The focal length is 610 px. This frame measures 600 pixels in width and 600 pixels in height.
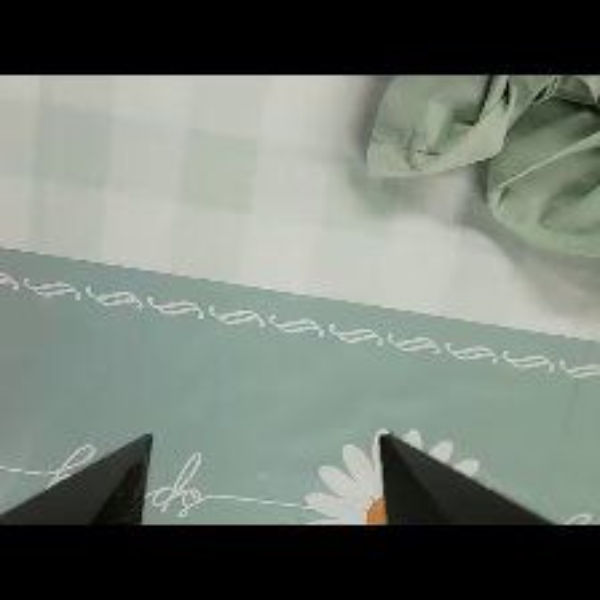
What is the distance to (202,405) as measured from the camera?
0.38m

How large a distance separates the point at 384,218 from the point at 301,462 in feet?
0.52

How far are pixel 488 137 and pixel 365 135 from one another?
0.209 feet

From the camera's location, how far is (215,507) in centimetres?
39.8

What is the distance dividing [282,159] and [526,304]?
17.0 centimetres

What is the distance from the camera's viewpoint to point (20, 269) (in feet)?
1.15

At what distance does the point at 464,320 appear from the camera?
371 millimetres

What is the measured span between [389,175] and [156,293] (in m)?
0.15

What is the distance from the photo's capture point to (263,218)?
0.35 meters

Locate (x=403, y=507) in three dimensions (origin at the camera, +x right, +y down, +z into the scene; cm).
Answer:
(4.0, 5.0, 17.4)

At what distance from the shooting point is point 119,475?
0.16 m

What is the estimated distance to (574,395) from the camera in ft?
1.27

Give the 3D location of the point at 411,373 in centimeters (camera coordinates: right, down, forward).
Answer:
(9.3, 2.5, 37.9)

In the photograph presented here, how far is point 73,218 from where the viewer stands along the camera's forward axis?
13.52 inches

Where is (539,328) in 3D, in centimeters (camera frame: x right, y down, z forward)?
(17.0, -0.3, 37.4)

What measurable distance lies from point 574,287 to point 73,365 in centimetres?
30.3

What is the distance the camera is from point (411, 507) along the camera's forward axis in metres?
0.17

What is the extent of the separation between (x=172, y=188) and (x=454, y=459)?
244 millimetres
